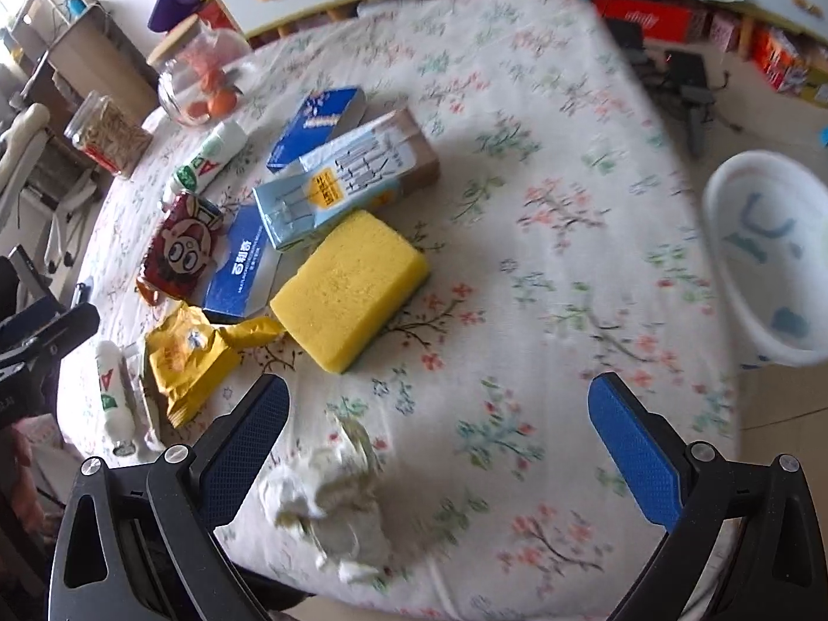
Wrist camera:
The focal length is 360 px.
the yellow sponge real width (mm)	85
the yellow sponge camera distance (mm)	200
